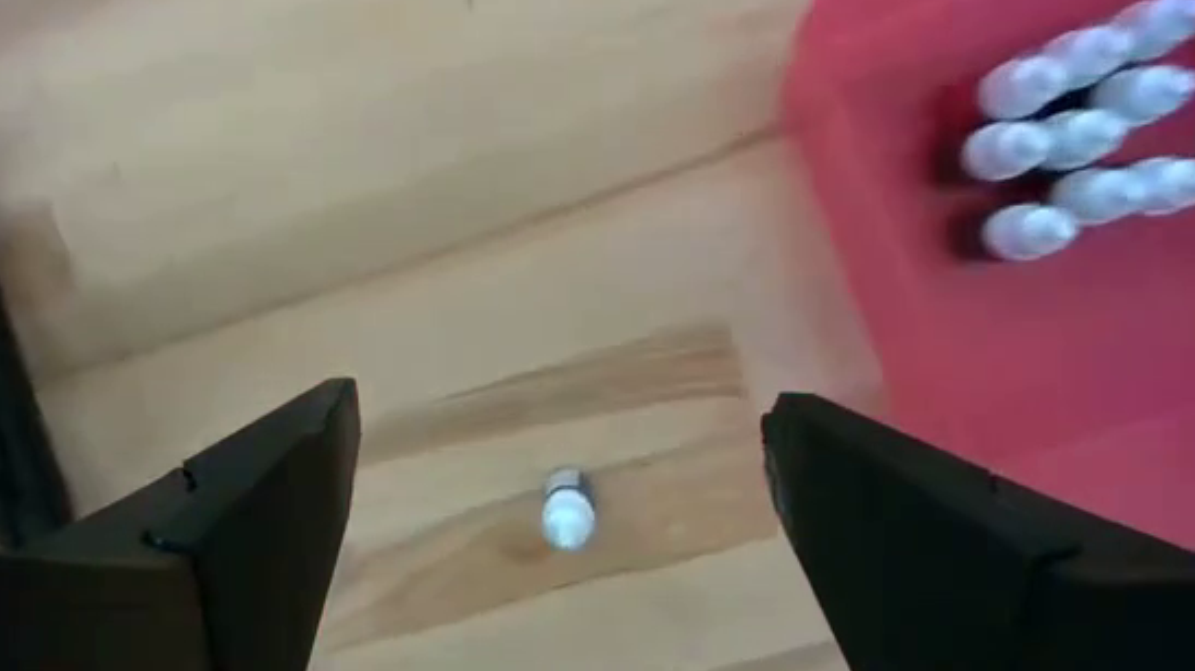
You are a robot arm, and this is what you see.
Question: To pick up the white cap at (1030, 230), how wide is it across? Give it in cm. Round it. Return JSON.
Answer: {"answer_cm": 2}

